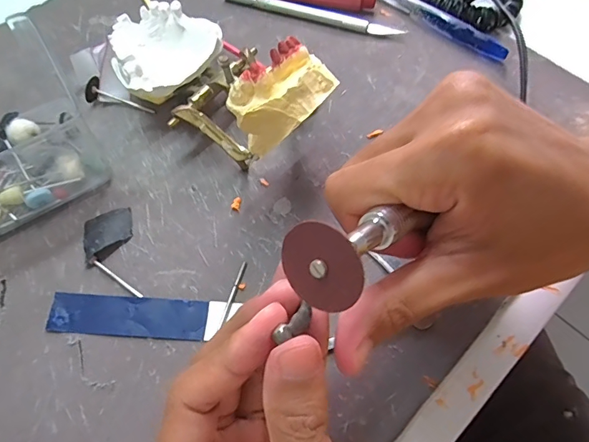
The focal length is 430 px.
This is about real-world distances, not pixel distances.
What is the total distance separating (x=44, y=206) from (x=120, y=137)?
6.5 centimetres

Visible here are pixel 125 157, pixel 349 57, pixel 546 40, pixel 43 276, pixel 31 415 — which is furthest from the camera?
pixel 546 40

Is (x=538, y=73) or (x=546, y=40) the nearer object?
(x=538, y=73)

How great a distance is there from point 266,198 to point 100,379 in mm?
131

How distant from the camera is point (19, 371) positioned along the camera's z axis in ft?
0.711

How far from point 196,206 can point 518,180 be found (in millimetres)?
176

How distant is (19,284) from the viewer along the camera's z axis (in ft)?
0.775

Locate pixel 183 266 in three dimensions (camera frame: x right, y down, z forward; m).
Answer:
(-0.063, 0.025, 0.241)

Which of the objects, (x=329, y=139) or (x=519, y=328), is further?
(x=329, y=139)

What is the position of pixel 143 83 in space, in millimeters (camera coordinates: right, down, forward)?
(-90, -82, 257)

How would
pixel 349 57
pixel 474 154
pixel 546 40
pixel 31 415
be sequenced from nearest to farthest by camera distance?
pixel 474 154, pixel 31 415, pixel 349 57, pixel 546 40

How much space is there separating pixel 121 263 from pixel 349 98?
178mm

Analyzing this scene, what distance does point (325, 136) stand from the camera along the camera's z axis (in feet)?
0.920

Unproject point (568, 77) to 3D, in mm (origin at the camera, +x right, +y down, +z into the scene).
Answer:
(185, -97, 299)

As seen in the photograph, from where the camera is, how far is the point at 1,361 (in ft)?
0.719

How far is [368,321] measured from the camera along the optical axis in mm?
144

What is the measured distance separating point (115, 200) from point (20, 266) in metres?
0.063

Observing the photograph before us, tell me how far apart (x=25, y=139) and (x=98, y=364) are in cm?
14.6

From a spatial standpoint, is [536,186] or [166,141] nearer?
[536,186]

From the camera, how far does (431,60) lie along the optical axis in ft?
1.013

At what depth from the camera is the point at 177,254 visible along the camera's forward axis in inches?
9.63

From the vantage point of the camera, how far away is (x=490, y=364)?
221 mm

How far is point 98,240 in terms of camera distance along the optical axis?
0.241 metres
